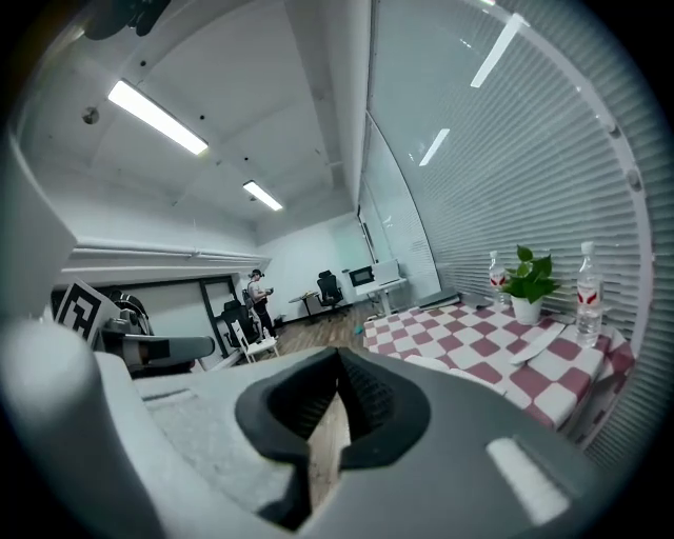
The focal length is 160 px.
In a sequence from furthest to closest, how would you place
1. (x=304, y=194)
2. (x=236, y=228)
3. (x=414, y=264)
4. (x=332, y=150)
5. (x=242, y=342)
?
(x=304, y=194)
(x=236, y=228)
(x=332, y=150)
(x=242, y=342)
(x=414, y=264)

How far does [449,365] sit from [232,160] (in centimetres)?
331.5

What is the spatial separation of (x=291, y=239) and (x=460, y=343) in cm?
443.9

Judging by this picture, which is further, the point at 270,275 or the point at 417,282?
the point at 270,275

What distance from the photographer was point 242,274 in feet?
12.21

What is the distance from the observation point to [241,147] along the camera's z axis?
193.8 centimetres

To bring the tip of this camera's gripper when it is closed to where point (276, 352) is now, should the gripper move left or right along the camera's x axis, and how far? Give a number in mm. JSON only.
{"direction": "left", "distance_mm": 819}

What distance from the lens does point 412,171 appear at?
91.3 cm

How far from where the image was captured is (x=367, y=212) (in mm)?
2897

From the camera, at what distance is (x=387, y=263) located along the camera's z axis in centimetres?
184.8

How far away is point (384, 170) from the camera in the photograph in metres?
1.35

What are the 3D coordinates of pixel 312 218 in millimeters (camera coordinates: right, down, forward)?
(-713, -1433, 4305)

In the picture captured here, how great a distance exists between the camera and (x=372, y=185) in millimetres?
1955

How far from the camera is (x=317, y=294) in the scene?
13.147 ft

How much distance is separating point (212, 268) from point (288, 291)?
2093mm

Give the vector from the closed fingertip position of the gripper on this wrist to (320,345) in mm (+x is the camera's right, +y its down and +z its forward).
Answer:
(-276, 1209, 2382)

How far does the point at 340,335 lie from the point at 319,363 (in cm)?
284.0

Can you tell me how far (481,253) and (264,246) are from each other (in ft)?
15.75

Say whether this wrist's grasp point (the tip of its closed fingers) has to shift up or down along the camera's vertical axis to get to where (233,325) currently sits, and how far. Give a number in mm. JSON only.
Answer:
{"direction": "down", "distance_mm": 653}

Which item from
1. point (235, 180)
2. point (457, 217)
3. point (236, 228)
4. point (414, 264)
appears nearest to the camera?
point (457, 217)

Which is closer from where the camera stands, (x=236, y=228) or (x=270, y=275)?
(x=236, y=228)

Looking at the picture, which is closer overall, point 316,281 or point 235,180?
point 235,180

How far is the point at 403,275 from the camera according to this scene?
6.150 ft

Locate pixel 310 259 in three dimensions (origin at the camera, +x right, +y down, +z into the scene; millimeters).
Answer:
(-755, -279, 4306)

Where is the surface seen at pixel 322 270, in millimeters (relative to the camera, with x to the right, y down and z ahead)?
(-405, 9, 4274)

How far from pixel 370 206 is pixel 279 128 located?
190.1 centimetres

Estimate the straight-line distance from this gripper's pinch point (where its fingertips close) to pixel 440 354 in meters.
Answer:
0.47
